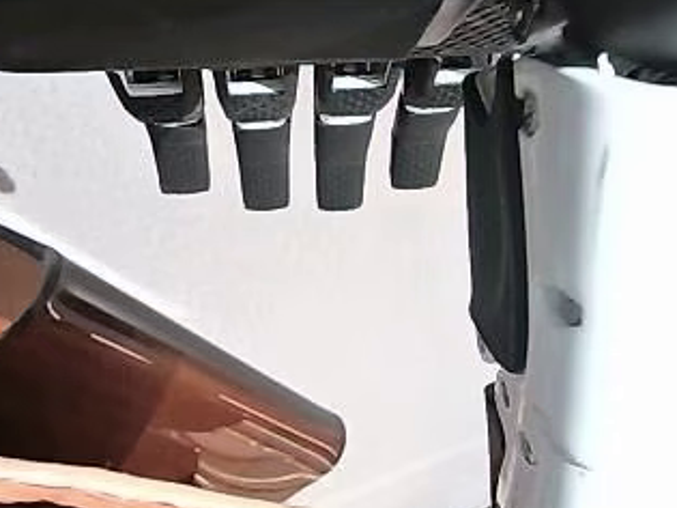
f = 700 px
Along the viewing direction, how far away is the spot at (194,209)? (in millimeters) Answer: 797 mm
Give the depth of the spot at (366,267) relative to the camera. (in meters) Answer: 1.033 m
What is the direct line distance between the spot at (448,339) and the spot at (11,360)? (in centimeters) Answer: 94.3 cm
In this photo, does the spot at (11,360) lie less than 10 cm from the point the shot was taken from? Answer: nope
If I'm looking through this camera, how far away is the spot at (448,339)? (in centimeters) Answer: 121.1 cm
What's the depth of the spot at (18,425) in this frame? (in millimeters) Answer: 377 mm
